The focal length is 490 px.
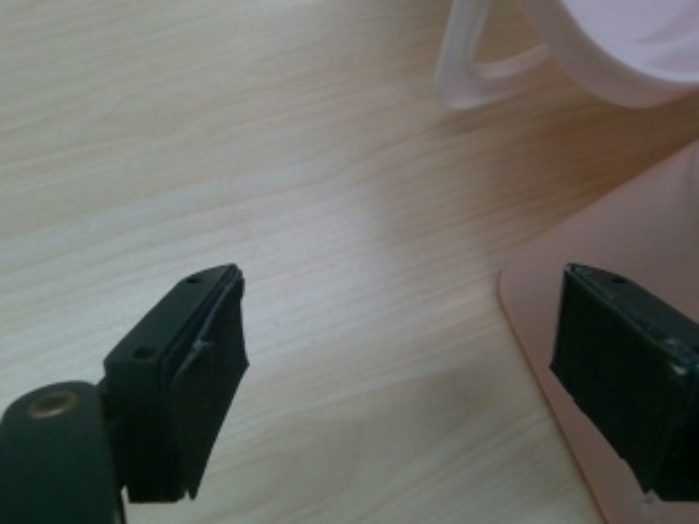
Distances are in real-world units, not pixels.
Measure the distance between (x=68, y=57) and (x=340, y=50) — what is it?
0.127 m

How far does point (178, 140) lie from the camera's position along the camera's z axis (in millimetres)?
223

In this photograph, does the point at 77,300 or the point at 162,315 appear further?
the point at 77,300

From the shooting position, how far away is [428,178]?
23.8 centimetres

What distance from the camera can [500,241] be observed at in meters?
0.237

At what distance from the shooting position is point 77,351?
0.645 feet

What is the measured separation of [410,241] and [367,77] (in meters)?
0.087

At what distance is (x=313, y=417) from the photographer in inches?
8.06

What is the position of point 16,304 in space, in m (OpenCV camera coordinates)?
(-0.135, 0.017, 0.197)

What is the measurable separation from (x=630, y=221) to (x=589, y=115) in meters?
0.150

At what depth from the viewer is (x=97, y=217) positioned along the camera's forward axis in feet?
0.688

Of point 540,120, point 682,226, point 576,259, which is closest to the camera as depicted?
point 682,226

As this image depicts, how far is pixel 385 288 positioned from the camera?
222mm

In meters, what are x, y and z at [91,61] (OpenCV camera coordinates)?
(-0.119, -0.092, 0.225)

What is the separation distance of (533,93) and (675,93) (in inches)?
5.60

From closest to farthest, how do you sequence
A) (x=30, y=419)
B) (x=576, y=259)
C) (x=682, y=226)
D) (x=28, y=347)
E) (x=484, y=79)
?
(x=30, y=419), (x=682, y=226), (x=576, y=259), (x=28, y=347), (x=484, y=79)

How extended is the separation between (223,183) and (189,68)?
0.060m

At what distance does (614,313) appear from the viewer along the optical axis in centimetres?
8.1

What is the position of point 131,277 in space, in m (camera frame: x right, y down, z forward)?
(-0.092, 0.007, 0.206)

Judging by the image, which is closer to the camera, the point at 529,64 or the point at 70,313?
the point at 70,313

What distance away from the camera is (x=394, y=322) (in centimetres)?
22.0

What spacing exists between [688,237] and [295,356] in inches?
5.83
